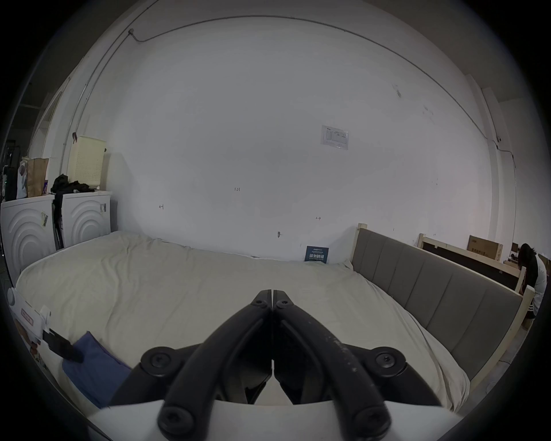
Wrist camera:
What distance is there between the point at x=189, y=239 and the point at x=339, y=110 (mm)?
About 1569 mm apart.
Compare the depth of the point at x=193, y=132 and the point at x=210, y=274; which is closer to the camera?
Looks like the point at x=210, y=274.
how far away is the point at x=281, y=111 from the camera in this shot
[mm]
Estimated at 1047 mm.
